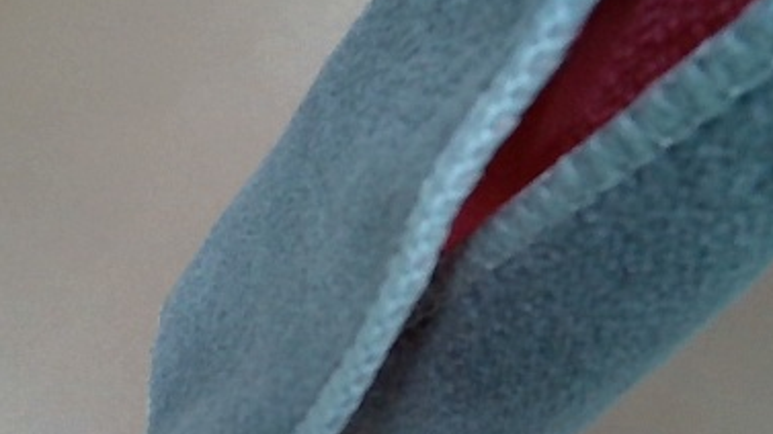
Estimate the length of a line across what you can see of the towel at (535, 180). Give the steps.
Actual size ≈ 6.6 cm
Edges: (370, 6), (684, 337)
Apparent size = √((684 − 370)² + (337 − 6)²) = 456 px
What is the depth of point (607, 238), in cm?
9.1
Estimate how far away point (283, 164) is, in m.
0.150
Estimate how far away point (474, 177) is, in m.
0.098
